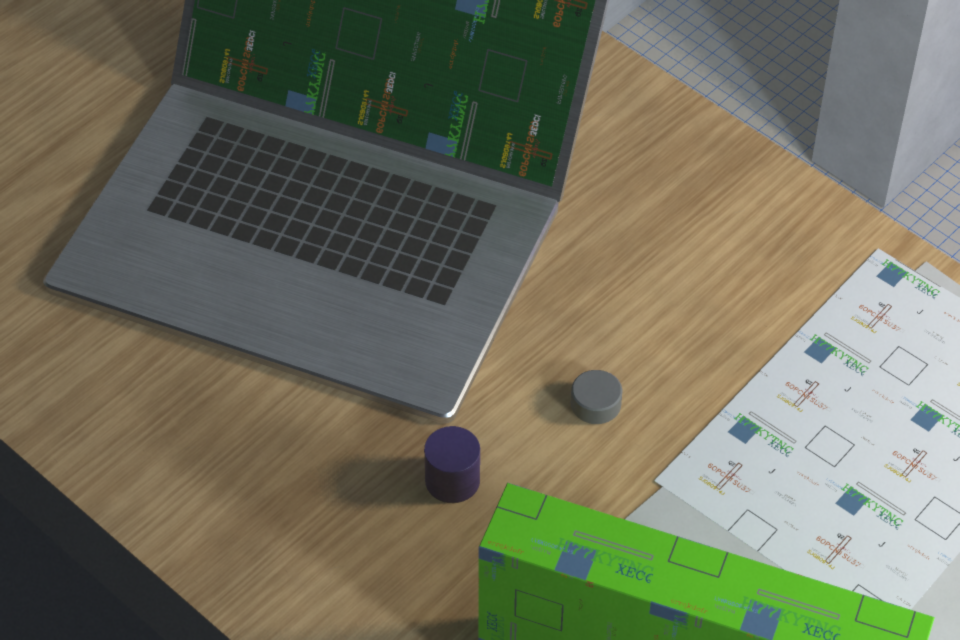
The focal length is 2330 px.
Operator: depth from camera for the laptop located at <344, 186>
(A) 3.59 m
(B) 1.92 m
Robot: B
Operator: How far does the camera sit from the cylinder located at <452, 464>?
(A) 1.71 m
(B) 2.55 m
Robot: A
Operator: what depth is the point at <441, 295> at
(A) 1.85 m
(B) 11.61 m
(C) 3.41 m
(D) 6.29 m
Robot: A
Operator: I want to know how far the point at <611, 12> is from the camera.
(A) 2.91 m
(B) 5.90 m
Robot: A
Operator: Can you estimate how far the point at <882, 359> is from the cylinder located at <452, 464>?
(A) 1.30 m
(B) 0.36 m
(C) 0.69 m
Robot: B
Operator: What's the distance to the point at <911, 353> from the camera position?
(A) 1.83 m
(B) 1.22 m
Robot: A
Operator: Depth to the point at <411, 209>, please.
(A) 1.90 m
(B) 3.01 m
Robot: A
